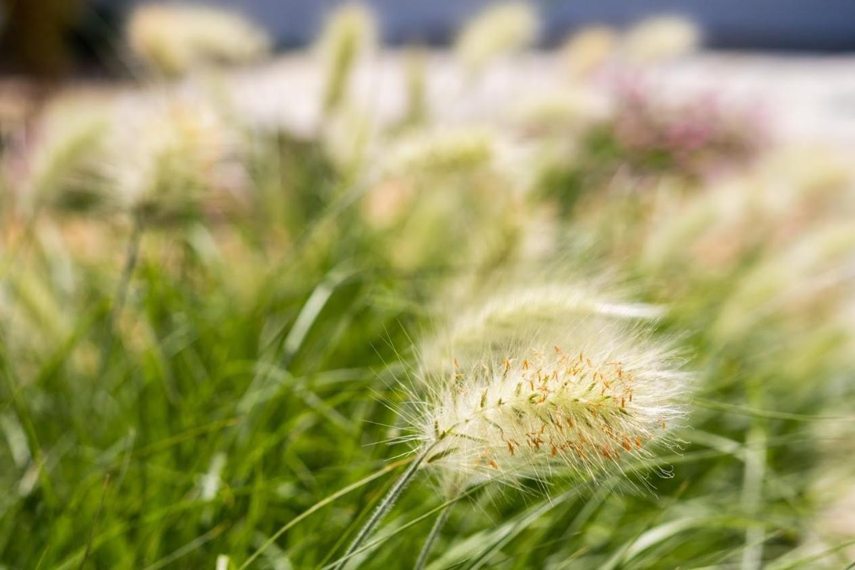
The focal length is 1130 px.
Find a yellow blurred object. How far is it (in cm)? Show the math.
Pixel: (660, 39)
Edges: (624, 48), (699, 32)
Size in the image = √((699 - 624)² + (48 - 32)²) = 77 px
Actual size ≈ 7.5 cm
Distance = focal length · actual size / size in the image = 1130 · 7.5 / 77 = 110.1 cm
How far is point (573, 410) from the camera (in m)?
0.517
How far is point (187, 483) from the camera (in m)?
0.722
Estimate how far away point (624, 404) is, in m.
0.512
